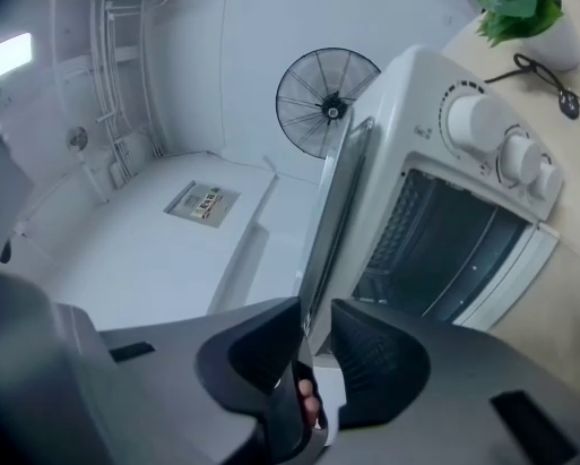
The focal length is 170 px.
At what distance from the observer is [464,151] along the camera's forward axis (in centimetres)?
7.1

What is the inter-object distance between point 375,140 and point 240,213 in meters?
1.400

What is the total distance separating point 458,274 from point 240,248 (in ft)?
4.238

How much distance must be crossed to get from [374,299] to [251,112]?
5.811 ft

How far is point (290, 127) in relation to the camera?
1111 mm

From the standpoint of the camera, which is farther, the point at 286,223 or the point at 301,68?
the point at 286,223

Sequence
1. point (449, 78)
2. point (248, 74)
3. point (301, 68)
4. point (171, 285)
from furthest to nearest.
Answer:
1. point (248, 74)
2. point (171, 285)
3. point (301, 68)
4. point (449, 78)

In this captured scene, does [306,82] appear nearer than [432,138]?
No

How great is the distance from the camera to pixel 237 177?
5.636 feet

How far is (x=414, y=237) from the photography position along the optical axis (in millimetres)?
333

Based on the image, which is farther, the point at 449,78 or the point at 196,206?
the point at 196,206

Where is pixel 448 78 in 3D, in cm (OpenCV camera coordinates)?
(9.5, -9.3, 5.1)

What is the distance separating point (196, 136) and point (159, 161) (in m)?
0.610

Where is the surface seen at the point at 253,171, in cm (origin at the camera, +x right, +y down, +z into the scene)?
(-40.7, -65.8, 178.5)

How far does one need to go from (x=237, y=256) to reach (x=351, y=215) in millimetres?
1271

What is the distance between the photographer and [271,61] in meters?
1.022

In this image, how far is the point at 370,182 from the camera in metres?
0.103

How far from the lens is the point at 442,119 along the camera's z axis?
0.067 m

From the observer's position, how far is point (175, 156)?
6.261 ft

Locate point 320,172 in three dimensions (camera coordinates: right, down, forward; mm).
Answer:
(310, -624, 1676)

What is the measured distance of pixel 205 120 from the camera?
1.570 m

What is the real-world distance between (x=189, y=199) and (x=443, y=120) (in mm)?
1810

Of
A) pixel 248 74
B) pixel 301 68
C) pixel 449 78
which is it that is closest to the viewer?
pixel 449 78
